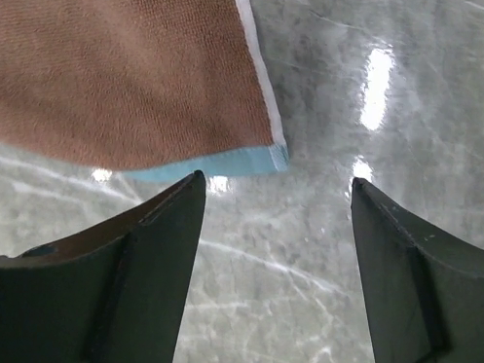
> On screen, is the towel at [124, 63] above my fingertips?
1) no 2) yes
2
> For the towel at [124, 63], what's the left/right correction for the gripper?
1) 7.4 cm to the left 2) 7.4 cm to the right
1
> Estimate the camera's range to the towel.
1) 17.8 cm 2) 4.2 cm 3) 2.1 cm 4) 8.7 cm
1
